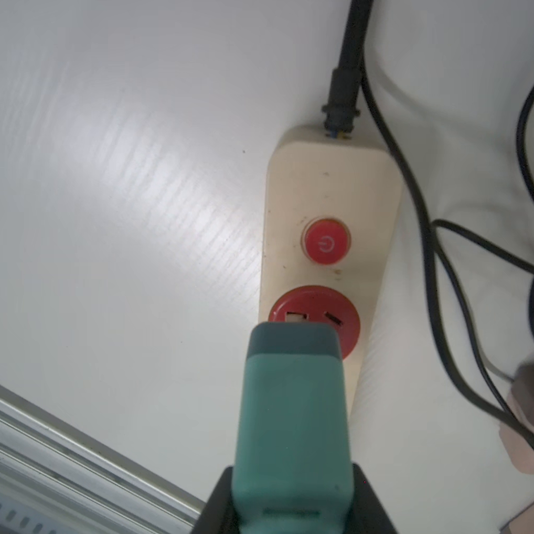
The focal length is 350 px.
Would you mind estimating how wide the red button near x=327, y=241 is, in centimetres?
1.7 centimetres.
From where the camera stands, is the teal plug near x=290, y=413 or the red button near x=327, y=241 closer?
The teal plug.
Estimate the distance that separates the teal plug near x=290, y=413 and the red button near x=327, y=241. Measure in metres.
0.062 metres.
